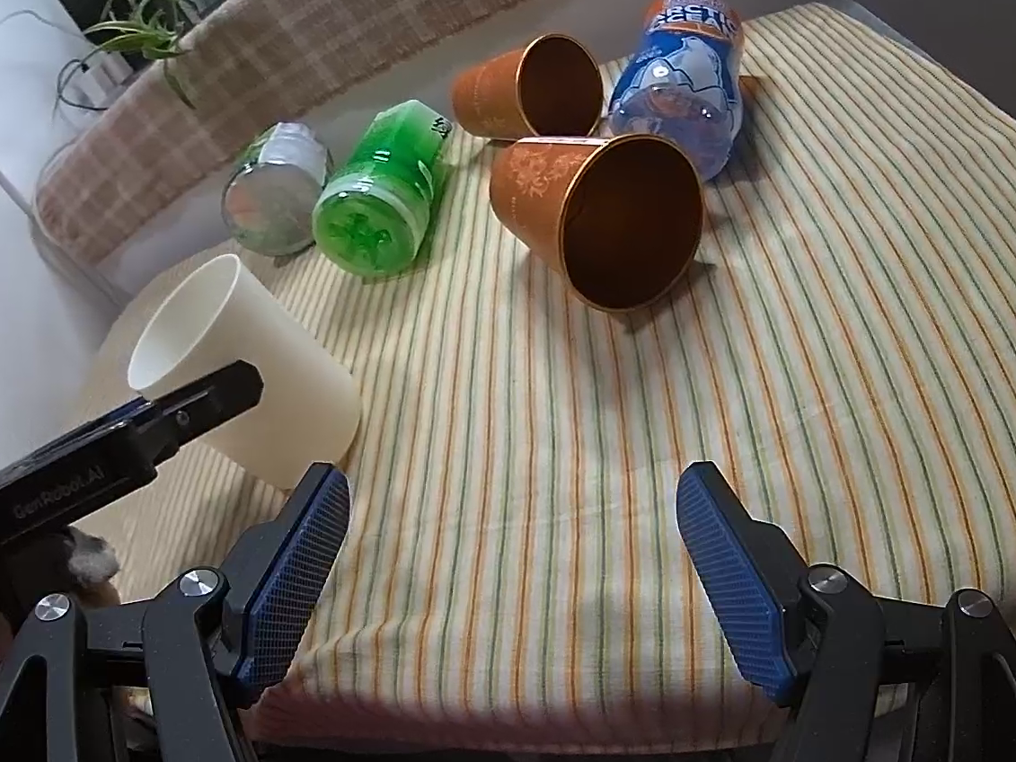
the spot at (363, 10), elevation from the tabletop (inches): 4.7
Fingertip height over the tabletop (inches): 2.6
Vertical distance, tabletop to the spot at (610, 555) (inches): 0.0
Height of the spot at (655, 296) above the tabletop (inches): 0.0
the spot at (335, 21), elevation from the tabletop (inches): 4.8
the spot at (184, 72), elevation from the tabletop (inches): 6.6
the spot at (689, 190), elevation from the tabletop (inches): 1.2
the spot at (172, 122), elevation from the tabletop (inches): 5.3
